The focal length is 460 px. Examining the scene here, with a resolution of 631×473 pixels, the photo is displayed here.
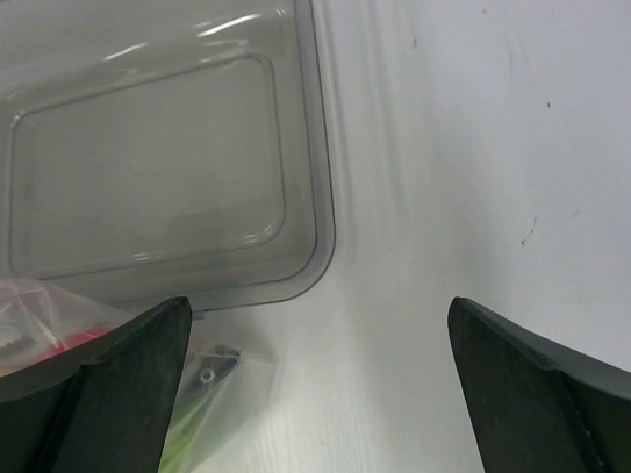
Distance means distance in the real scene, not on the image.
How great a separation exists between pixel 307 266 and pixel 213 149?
18.7cm

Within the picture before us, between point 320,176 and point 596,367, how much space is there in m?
0.318

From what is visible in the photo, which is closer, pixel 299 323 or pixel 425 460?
pixel 425 460

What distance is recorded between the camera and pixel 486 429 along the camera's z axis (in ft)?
0.380

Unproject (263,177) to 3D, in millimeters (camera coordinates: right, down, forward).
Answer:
(-46, -52, 404)

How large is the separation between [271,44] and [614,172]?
0.308 meters

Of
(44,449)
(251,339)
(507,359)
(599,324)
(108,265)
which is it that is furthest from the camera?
(108,265)

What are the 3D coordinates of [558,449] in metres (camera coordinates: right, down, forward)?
(0.044, 0.039, 0.080)

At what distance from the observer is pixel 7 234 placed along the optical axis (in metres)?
0.464

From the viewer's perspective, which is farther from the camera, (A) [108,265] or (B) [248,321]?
(A) [108,265]

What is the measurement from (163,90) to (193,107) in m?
0.041

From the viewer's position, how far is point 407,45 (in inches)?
15.49

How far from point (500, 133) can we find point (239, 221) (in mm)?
228

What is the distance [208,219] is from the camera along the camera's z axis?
410 millimetres

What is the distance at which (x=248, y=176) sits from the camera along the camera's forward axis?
409mm

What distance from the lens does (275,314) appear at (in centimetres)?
37.7

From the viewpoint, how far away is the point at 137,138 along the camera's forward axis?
446 millimetres

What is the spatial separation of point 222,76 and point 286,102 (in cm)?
7.4

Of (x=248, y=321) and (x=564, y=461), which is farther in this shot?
(x=248, y=321)

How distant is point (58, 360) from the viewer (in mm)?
92

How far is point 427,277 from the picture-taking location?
0.352 m

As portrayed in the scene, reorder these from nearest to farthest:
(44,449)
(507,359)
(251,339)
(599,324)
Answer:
(44,449) < (507,359) < (599,324) < (251,339)

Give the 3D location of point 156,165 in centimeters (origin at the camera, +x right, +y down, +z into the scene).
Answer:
(-15.1, -6.7, 43.5)
